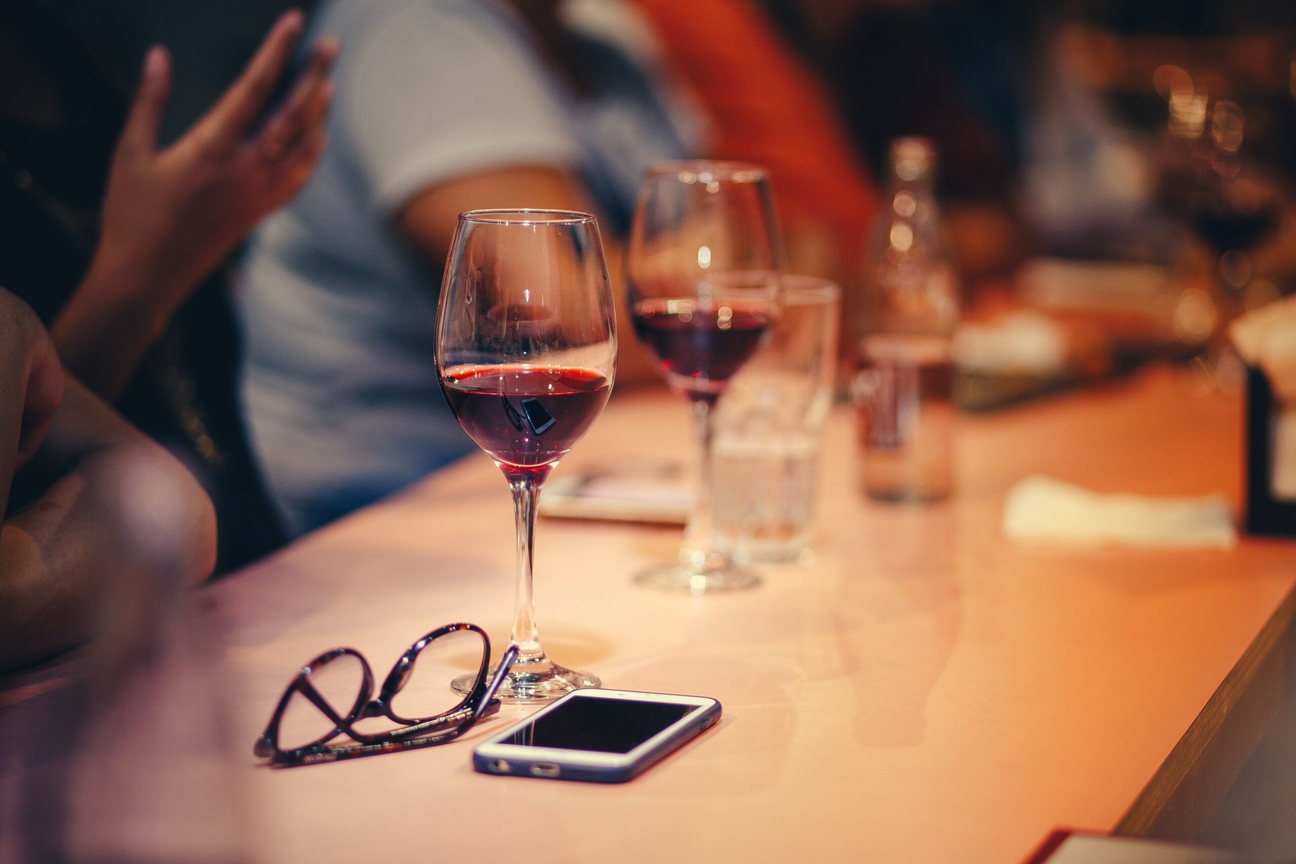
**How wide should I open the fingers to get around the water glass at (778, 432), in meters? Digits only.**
0.059

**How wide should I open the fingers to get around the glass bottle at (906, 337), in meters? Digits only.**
0.059

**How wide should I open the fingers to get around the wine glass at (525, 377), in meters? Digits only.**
0.075

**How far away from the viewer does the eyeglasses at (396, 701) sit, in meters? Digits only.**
0.885

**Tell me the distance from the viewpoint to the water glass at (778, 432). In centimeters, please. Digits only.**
116.0

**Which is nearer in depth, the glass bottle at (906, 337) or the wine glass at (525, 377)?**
wine glass

